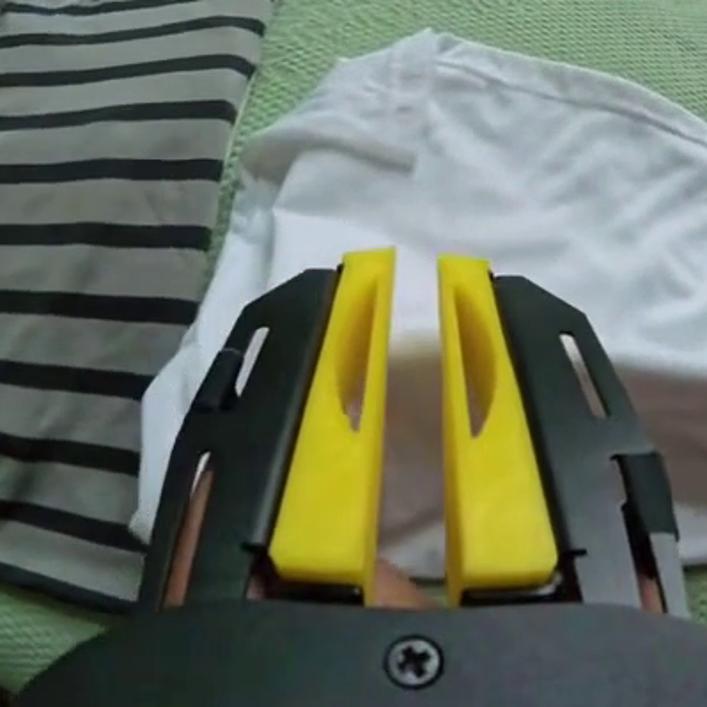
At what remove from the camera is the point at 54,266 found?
0.243m

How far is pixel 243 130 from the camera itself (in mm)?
274

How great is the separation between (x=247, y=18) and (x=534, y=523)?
13.11 inches

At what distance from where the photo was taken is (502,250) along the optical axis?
0.257 meters

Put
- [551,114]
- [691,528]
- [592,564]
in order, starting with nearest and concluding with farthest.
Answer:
[592,564], [691,528], [551,114]

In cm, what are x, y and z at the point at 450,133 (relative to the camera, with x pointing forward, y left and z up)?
(26.4, -5.5, 12.7)

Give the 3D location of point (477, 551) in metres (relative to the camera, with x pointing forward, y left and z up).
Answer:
(0.067, -0.017, -0.029)

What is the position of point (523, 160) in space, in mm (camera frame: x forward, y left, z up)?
(265, -99, 113)

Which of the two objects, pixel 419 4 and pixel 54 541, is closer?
pixel 54 541

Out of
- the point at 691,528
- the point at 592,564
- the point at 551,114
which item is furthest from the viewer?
the point at 551,114

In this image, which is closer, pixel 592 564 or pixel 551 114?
pixel 592 564

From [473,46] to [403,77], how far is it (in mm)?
56

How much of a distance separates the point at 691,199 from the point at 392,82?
0.685ft

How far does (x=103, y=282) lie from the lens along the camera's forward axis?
0.797 feet

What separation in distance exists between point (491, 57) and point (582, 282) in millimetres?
154

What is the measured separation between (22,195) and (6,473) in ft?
0.511

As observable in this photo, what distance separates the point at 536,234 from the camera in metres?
0.259

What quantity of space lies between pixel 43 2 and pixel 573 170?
41.9 cm

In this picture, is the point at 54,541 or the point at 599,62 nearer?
the point at 54,541

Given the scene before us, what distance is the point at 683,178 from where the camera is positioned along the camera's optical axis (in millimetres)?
265

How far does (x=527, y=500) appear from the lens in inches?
2.82

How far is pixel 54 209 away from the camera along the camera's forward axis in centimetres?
24.8

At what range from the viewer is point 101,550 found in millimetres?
231
